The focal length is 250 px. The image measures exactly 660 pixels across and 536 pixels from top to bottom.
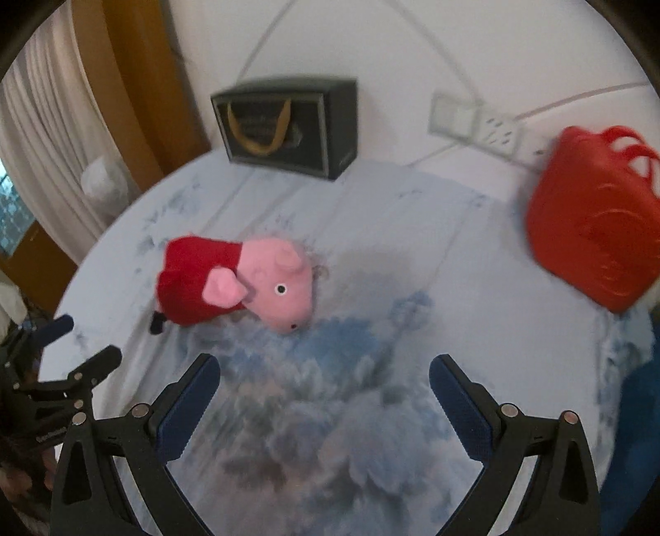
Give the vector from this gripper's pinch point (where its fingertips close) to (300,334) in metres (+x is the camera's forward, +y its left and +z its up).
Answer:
(0.149, 0.029, -0.023)

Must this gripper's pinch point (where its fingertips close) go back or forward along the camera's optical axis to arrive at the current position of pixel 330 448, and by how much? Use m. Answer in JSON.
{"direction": "forward", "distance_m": 0.080}

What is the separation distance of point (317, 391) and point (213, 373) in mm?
165

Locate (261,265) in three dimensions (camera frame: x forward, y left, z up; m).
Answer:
(0.256, 0.065, 0.017)

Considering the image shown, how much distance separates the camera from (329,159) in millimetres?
385

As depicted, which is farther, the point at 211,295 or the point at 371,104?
the point at 371,104

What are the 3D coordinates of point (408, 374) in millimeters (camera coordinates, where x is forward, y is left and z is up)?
(244, -87, -98)

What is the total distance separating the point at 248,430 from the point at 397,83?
0.525 meters

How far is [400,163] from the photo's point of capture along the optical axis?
17.19 inches

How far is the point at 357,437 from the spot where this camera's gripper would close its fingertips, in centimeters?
14.7

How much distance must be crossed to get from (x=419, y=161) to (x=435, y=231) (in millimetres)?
164

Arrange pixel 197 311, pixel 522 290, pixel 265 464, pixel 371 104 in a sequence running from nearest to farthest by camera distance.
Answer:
pixel 265 464
pixel 197 311
pixel 522 290
pixel 371 104

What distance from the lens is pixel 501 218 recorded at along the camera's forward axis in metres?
0.355

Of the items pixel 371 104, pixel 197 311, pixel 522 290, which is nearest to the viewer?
pixel 197 311

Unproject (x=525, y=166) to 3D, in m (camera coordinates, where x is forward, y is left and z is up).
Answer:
(0.295, -0.337, 0.193)

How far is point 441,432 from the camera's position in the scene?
206 millimetres

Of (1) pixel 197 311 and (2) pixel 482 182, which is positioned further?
(2) pixel 482 182

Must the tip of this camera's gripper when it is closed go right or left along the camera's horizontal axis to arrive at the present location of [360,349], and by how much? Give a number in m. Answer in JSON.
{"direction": "right", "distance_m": 0.037}

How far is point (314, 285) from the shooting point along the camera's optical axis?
31.1 cm

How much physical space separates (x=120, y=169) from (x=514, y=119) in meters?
1.468

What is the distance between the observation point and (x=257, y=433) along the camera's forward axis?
220 millimetres

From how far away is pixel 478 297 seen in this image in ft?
0.928

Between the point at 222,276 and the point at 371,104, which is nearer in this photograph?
the point at 222,276

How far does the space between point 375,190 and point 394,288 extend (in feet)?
0.628

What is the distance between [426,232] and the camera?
1.135ft

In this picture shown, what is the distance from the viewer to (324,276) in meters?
0.317

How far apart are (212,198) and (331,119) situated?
26.0 cm
